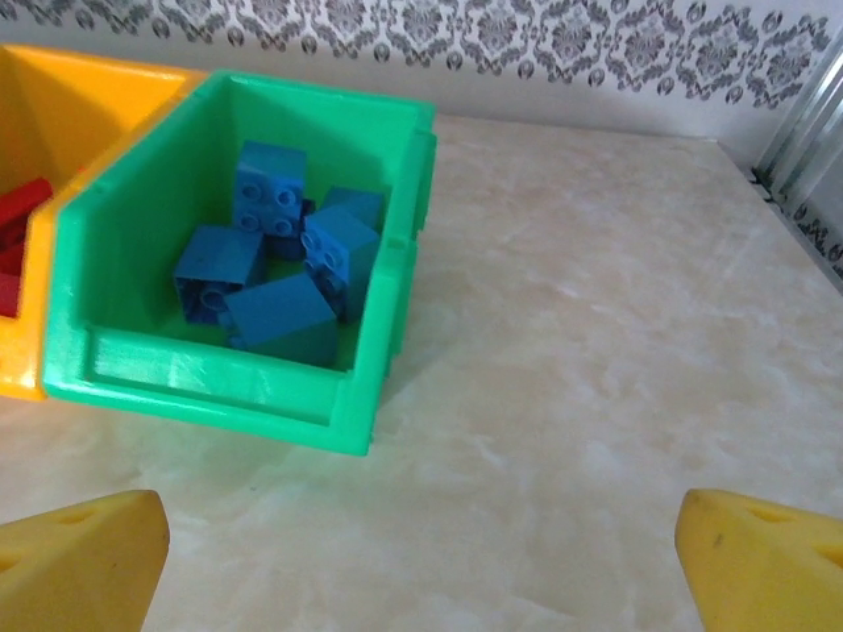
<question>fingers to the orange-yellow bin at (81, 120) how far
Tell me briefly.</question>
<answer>The gap between the jaw tips and the orange-yellow bin at (81, 120) is about 0.316 m.</answer>
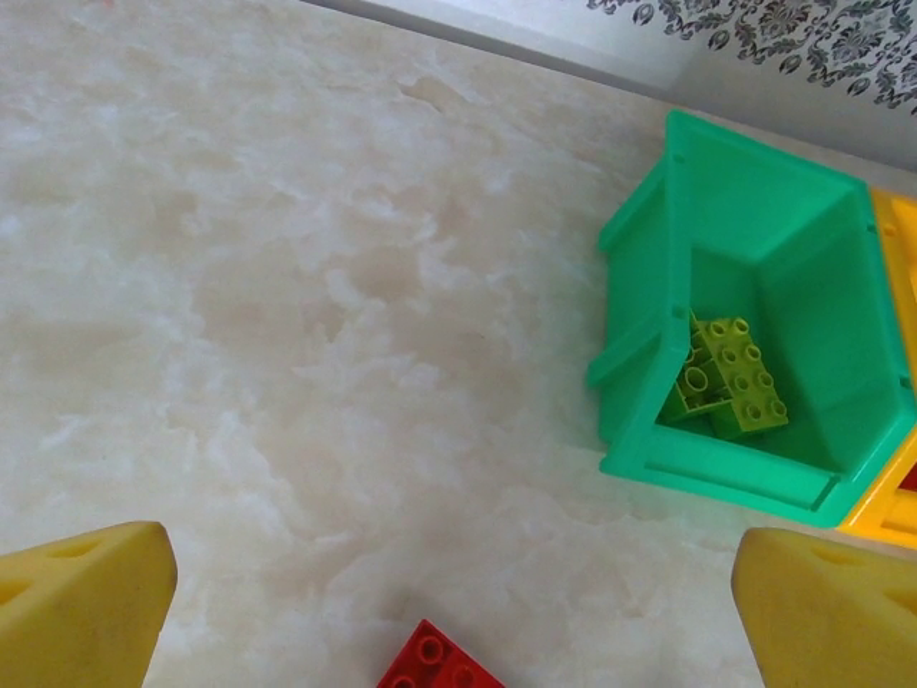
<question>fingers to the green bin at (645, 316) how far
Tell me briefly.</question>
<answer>The gap between the jaw tips and the green bin at (645, 316) is about 0.197 m.</answer>
